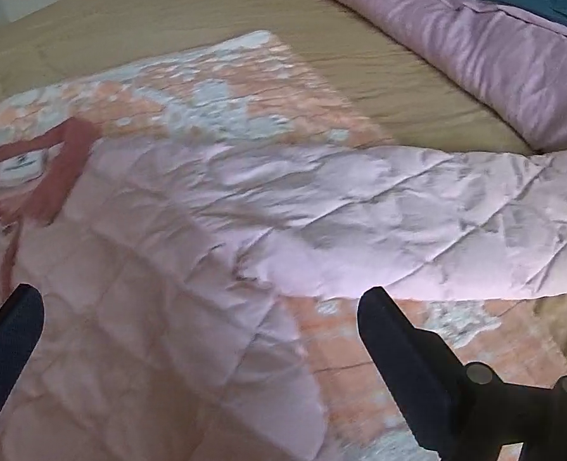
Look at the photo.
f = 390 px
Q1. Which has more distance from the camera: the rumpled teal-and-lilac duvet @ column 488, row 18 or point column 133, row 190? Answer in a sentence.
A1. Between the rumpled teal-and-lilac duvet @ column 488, row 18 and point column 133, row 190, the one that lies farther from the camera is the rumpled teal-and-lilac duvet @ column 488, row 18.

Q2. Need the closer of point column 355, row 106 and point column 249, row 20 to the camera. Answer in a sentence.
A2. Between point column 249, row 20 and point column 355, row 106, the nearer to the camera turns out to be point column 355, row 106.

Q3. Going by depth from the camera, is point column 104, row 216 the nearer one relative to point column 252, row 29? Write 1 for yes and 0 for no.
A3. 1

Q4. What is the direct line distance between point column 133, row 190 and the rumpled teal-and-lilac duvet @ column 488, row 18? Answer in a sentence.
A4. The actual distance between point column 133, row 190 and the rumpled teal-and-lilac duvet @ column 488, row 18 is close to 57.2 centimeters.

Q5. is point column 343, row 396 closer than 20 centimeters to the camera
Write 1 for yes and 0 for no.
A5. 0

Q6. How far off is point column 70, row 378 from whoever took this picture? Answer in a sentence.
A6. The distance from the camera to point column 70, row 378 is 26.5 centimeters.

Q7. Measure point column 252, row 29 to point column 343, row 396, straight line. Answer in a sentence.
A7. In the real scene, point column 252, row 29 and point column 343, row 396 are separated by 72.3 centimeters, point to point.

